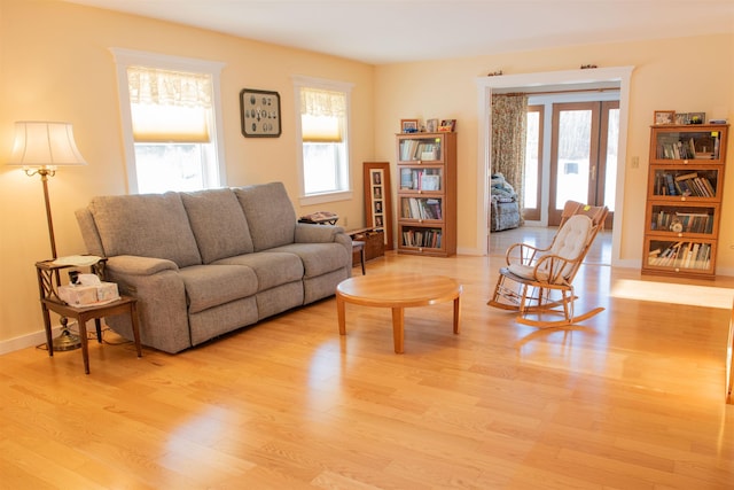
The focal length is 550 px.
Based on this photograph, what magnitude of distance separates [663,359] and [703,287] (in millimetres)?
2246

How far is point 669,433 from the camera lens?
2.64 meters

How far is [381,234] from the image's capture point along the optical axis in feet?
23.2

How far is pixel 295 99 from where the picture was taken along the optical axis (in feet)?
20.2

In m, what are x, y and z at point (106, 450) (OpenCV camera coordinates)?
(-1.25, 0.98, 2.60)

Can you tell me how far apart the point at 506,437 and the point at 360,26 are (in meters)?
3.88

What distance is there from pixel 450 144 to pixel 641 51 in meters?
2.31

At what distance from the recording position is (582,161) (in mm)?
9242

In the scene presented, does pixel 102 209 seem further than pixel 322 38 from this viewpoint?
No

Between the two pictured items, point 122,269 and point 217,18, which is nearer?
point 122,269

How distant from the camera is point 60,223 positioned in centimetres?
412

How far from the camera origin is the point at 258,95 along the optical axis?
5660 millimetres

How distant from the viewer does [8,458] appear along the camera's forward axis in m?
2.56

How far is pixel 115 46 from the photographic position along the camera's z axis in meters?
4.33

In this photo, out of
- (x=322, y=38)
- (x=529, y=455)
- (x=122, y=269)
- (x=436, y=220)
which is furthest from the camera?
(x=436, y=220)

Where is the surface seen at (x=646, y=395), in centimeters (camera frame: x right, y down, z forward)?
(156, 84, 305)

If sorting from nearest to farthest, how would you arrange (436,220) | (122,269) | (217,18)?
(122,269) → (217,18) → (436,220)

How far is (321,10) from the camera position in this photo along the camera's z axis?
14.5ft

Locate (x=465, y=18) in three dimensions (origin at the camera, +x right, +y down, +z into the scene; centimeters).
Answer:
(87, -200, 483)

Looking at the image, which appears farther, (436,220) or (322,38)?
(436,220)

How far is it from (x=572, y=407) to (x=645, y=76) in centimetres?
445

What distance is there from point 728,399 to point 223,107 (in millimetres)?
4621

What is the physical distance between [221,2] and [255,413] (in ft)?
9.93
